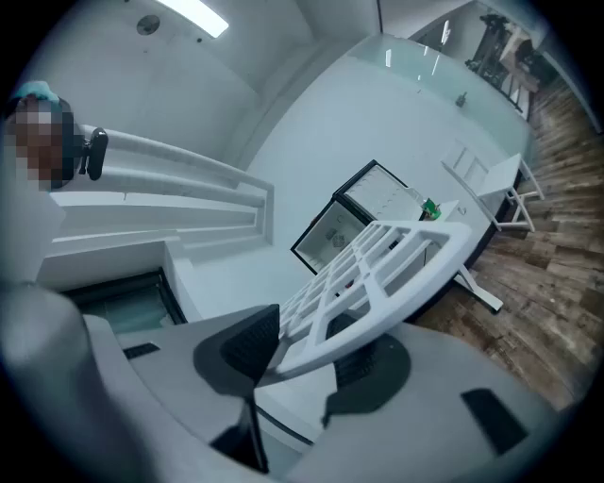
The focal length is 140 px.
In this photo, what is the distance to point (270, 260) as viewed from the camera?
1.404m

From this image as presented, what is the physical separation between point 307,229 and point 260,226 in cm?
101.5

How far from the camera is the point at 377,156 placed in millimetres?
1040

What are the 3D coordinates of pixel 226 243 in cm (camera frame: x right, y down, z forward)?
(-66.8, 4.7, 116.2)

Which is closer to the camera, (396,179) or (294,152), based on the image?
(396,179)

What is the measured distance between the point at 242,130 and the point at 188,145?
2.734 feet

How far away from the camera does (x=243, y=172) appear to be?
3.691 ft

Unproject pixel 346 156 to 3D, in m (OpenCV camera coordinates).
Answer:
(0.406, -0.750, 1.157)

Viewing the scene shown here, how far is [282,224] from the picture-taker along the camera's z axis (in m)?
1.522

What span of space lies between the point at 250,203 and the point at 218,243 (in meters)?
0.575

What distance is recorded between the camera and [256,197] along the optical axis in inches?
58.29

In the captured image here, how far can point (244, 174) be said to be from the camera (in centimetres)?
113.3

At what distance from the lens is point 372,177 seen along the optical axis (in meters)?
0.750

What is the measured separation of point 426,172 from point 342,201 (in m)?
0.895

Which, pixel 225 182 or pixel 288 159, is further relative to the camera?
pixel 225 182

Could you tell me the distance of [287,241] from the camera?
1.511m

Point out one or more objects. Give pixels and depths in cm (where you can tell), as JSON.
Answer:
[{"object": "shelf", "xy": [397, 264]}, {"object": "fridge", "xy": [363, 218], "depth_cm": 66.8}]

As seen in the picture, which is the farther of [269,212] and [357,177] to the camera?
[269,212]
